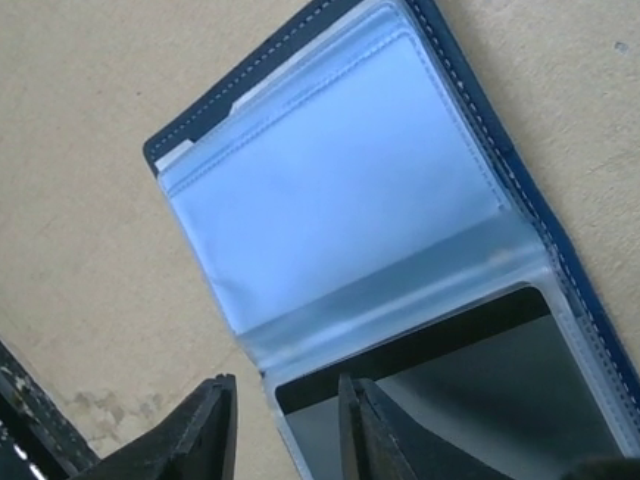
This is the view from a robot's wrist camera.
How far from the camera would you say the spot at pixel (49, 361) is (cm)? 26.9
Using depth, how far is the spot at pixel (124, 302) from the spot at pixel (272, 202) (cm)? 9.3
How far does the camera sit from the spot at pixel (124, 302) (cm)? 23.9
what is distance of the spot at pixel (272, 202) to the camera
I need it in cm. 17.8
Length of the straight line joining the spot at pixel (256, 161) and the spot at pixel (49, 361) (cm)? 15.4
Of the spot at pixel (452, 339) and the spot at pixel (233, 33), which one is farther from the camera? spot at pixel (233, 33)
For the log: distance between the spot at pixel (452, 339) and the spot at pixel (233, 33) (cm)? 11.2
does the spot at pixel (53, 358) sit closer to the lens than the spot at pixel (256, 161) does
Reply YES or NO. NO
